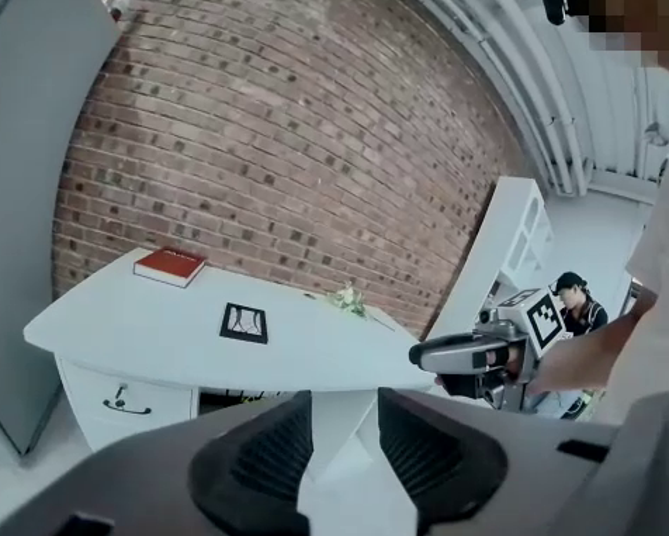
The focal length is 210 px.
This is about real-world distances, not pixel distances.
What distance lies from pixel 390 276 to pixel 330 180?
0.613m

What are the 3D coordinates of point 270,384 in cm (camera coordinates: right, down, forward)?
(-12.6, 22.5, 36.9)

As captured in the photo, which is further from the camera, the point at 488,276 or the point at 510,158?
the point at 510,158

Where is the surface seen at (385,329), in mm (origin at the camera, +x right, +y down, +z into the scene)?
(231, 278, 911)

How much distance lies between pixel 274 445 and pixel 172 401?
18.76 inches

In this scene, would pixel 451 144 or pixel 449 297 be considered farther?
pixel 449 297

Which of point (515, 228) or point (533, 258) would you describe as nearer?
point (515, 228)

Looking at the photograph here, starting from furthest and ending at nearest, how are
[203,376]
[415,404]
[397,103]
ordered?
[397,103] > [203,376] > [415,404]

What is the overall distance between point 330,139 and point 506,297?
188.0 centimetres

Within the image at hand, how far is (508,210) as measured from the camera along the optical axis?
3.724ft

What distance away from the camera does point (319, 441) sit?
768 millimetres

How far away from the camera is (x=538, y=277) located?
1520 mm

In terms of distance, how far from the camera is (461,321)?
1.224m

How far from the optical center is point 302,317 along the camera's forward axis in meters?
0.719

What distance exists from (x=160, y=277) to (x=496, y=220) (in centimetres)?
175.2

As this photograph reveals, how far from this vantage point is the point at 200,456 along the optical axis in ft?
0.126

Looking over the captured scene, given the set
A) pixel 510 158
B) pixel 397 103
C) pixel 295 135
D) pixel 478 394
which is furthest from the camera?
pixel 510 158

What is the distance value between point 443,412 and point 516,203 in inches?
63.24

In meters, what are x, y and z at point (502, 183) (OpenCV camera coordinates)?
(1.167, -0.611, 1.204)

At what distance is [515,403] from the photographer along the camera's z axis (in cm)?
18.0

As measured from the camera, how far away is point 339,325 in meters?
0.764

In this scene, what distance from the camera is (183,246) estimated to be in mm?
744

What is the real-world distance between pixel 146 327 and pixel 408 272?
47.72 inches
